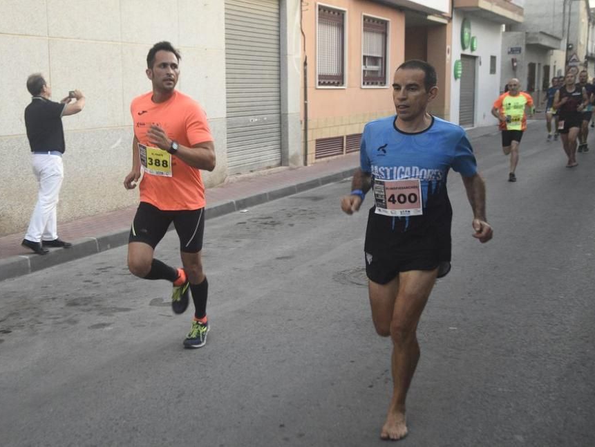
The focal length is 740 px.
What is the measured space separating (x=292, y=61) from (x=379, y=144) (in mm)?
12368

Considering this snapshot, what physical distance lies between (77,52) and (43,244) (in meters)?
3.06

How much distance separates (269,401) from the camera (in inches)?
154

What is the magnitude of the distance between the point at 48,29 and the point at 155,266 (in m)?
5.63

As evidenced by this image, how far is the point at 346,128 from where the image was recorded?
18.5 meters

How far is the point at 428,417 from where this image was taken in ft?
12.1

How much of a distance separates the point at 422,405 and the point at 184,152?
77.3 inches

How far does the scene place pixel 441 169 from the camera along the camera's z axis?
11.7 ft

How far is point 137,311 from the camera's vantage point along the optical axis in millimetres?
5770

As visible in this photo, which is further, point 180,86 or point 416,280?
point 180,86

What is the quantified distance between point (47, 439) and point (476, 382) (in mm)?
2281

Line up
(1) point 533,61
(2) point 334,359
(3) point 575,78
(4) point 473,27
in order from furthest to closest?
(1) point 533,61
(4) point 473,27
(3) point 575,78
(2) point 334,359

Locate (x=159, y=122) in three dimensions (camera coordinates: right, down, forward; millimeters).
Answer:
(-850, -622, 4580)

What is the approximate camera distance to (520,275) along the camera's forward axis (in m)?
6.47

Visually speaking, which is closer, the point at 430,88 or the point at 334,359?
the point at 430,88

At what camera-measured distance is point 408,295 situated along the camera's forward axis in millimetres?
3465

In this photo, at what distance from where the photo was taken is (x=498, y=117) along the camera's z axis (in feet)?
42.8

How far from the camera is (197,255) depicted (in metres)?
4.78

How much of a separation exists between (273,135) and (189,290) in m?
10.3

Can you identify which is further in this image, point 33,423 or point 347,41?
point 347,41

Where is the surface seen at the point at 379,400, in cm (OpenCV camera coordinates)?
(44, 94, 391)

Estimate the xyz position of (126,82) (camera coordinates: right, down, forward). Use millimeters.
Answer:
(-2458, -2017, 10633)

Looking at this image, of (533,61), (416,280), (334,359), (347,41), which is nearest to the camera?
(416,280)
